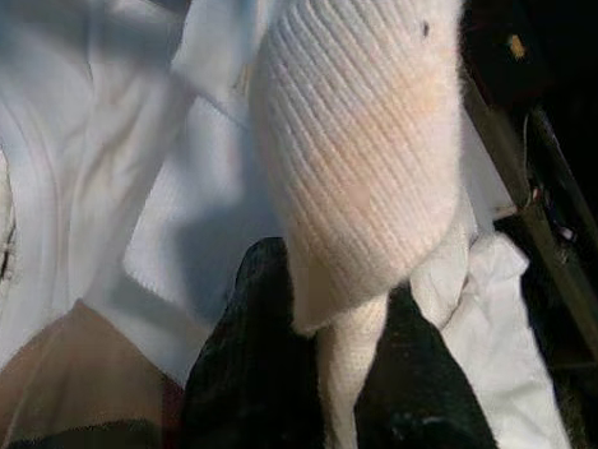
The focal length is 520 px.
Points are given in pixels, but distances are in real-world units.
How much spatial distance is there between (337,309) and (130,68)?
23.0 cm

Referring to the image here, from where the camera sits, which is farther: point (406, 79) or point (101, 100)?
point (101, 100)

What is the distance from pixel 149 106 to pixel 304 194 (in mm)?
215

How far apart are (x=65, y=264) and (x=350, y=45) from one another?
7.54 inches

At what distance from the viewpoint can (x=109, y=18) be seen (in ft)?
0.836

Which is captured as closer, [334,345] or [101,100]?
[334,345]

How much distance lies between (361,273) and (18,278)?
0.188m

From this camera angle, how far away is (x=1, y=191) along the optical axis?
21.1 cm

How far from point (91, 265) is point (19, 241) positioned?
0.099ft

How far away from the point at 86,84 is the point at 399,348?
0.231 meters

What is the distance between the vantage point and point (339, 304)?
0.059 m

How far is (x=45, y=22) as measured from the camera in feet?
0.776

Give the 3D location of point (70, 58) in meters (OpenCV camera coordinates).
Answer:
(-0.112, -0.082, 0.242)

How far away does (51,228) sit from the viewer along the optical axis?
21.4cm

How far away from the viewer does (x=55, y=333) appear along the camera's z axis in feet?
0.650

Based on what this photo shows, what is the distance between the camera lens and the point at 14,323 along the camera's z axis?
7.63 inches

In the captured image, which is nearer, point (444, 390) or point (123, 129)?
point (444, 390)

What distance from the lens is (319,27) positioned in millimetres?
54

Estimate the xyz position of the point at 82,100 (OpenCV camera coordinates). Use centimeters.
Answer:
(-10.5, -6.0, 24.1)

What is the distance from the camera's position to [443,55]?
2.17 inches

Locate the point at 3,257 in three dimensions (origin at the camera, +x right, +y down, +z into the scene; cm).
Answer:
(-12.1, 1.3, 20.3)
